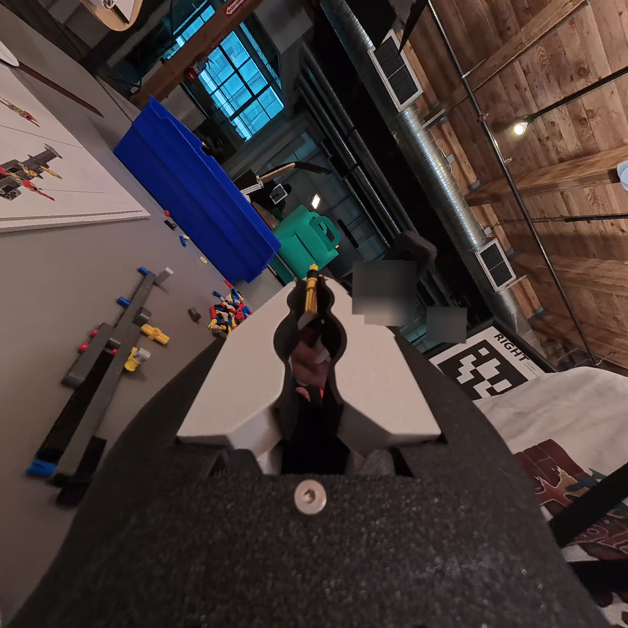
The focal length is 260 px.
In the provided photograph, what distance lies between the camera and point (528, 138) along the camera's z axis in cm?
286.8

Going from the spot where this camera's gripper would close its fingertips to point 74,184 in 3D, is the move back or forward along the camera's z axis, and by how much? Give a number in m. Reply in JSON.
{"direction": "forward", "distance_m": 0.113}

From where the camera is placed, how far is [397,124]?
10.579 feet

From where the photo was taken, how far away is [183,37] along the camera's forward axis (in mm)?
4459

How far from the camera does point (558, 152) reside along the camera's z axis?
269.7 cm

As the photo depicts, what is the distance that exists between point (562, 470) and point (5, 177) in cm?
55.2

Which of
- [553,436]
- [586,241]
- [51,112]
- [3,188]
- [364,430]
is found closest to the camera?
[364,430]

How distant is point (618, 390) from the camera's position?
0.32 metres

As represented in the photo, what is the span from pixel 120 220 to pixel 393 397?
357mm

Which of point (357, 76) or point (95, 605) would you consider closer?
point (95, 605)

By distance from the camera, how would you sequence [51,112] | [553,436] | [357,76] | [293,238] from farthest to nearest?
[357,76]
[293,238]
[51,112]
[553,436]

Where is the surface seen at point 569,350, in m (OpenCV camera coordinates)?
(3.778, 0.535, 3.899)

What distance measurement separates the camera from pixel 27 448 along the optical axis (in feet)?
0.39

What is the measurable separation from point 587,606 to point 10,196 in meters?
0.33

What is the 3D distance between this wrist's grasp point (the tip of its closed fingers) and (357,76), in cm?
561.2

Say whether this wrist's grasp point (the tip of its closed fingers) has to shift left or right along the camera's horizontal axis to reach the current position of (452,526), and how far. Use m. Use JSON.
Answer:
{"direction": "right", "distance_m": 0.024}

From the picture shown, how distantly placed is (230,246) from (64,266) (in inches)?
10.66

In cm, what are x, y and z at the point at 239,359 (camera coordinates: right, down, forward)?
(-2.5, 1.5, 8.6)

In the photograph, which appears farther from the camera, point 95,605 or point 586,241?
point 586,241

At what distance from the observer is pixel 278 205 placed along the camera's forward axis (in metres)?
4.62

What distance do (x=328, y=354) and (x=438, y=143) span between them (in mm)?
4665

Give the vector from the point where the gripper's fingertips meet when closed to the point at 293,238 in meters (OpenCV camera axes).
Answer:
(-0.105, -0.376, 1.217)

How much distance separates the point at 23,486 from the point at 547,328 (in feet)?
17.59

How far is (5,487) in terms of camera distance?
0.11 metres

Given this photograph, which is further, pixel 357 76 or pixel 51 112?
pixel 357 76

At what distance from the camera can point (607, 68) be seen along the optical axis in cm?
200.5

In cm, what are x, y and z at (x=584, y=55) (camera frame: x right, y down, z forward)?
(212.4, -203.4, 207.3)
